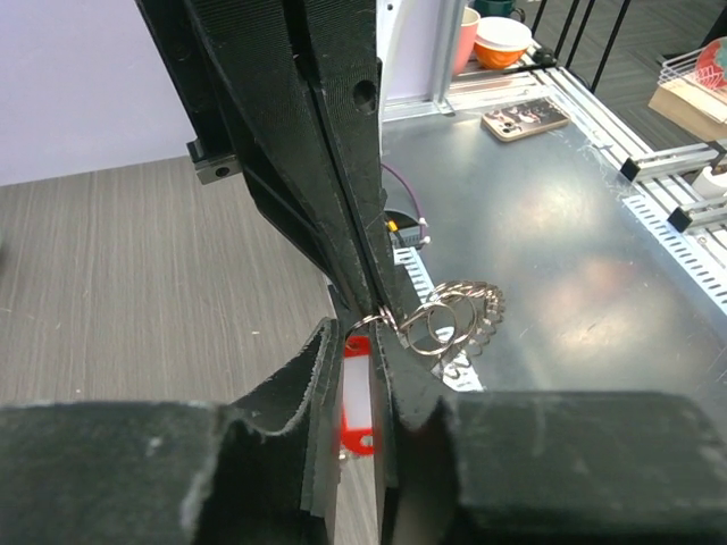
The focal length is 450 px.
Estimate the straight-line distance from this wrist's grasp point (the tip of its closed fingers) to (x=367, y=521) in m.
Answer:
0.324

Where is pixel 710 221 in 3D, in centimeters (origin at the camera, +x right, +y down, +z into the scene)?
(49.0, -7.5, 62.4)

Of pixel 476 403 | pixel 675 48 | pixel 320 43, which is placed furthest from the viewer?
pixel 675 48

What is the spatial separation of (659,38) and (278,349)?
11.118ft

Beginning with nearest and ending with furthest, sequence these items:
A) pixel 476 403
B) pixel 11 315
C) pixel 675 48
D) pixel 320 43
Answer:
pixel 476 403
pixel 320 43
pixel 11 315
pixel 675 48

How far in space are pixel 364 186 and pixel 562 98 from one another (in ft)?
2.728

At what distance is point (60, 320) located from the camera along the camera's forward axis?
51.6 centimetres

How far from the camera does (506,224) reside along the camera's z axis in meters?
0.627

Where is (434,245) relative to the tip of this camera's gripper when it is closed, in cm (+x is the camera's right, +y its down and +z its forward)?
(9.7, -5.7, 45.1)

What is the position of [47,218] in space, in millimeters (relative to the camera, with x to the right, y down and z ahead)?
(-442, -78, 614)

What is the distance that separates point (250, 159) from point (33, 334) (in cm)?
49.5

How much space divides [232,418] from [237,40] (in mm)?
104

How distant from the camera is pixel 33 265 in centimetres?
56.4

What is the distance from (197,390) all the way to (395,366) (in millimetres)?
427

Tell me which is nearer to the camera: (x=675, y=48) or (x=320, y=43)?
(x=320, y=43)

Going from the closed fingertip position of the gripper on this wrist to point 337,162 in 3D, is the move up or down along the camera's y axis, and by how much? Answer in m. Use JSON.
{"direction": "up", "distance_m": 0.053}

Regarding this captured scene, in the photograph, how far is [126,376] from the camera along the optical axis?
0.477m

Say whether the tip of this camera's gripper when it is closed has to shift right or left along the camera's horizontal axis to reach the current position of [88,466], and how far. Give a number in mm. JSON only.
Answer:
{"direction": "left", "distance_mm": 16}

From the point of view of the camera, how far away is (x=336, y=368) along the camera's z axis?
11.6 cm

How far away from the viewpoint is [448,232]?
0.615 meters

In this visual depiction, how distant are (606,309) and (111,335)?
588mm

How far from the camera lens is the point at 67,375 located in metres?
0.476

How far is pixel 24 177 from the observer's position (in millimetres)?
662

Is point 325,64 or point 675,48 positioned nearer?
point 325,64

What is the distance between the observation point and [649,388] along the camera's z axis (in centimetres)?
48.4

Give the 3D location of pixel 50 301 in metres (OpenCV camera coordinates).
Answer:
(-0.379, 0.032, 0.532)

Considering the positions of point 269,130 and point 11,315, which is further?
point 11,315
